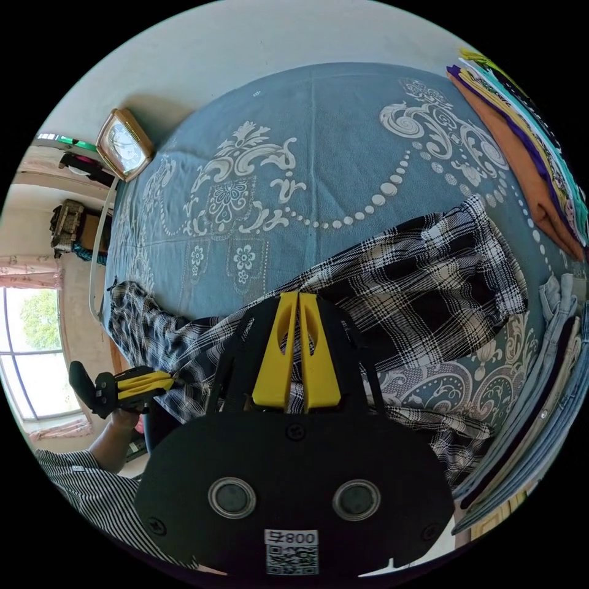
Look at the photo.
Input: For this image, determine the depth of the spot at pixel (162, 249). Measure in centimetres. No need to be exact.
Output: About 37 cm.
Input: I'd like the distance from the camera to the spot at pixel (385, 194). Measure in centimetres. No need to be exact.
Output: The camera is 19 cm from the spot at pixel (385, 194).
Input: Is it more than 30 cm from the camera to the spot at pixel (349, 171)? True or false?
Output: False
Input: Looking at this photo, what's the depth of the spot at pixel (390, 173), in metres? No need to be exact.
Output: Approximately 0.18 m.
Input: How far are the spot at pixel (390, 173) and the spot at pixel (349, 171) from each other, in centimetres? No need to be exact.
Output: The distance is about 6 cm.
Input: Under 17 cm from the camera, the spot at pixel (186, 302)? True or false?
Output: False
